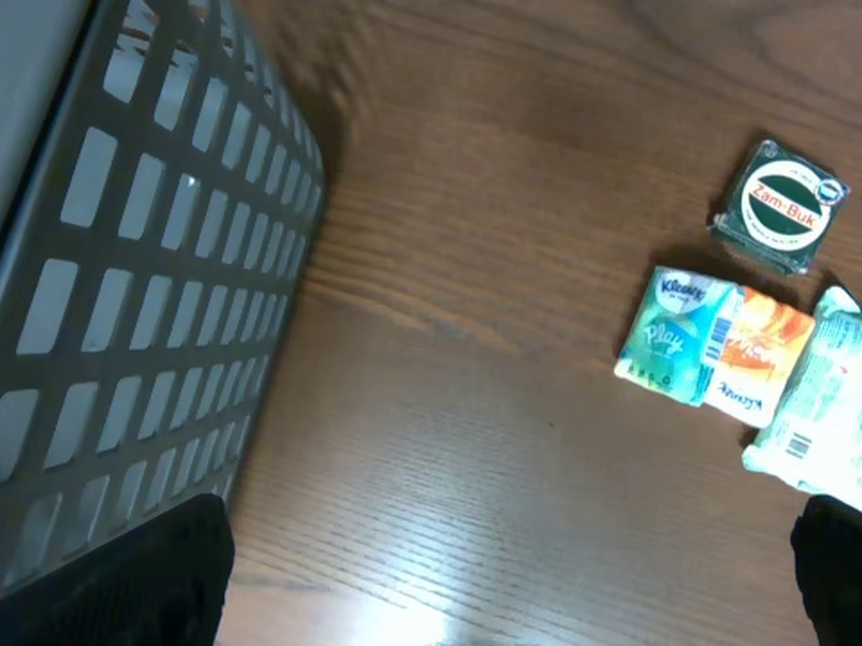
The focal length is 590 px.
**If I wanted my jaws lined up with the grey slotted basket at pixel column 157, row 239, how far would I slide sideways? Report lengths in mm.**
120 to the left

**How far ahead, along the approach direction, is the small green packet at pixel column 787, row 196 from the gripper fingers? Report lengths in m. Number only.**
0.285

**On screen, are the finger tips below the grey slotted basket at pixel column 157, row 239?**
yes

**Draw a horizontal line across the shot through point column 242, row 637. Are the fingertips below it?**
no

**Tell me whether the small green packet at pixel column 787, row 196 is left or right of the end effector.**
right

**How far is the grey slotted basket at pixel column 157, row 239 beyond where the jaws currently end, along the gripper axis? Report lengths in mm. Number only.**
120

